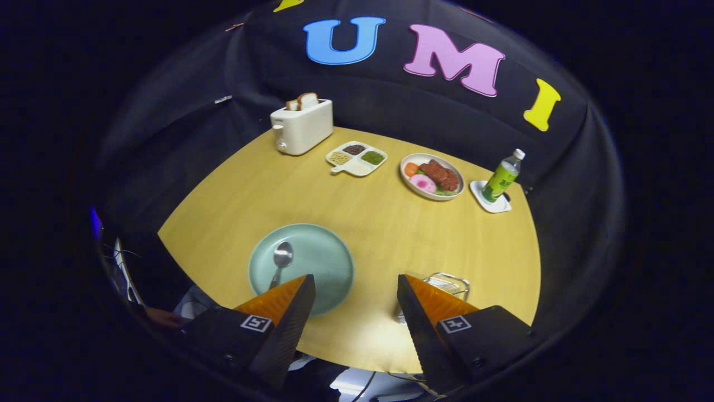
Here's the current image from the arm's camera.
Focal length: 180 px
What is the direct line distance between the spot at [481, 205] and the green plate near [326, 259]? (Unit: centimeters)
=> Around 45.6 centimeters.
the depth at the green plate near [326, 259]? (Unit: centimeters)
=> Around 33.3 centimeters.
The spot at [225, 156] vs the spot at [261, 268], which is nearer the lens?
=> The spot at [261, 268].
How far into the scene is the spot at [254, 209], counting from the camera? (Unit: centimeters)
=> Around 41.0 centimeters.
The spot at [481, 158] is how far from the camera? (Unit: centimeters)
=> Around 64.5 centimeters.
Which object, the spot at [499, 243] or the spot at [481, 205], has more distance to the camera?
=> The spot at [481, 205].
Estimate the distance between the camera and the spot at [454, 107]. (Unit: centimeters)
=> Around 51.3 centimeters.
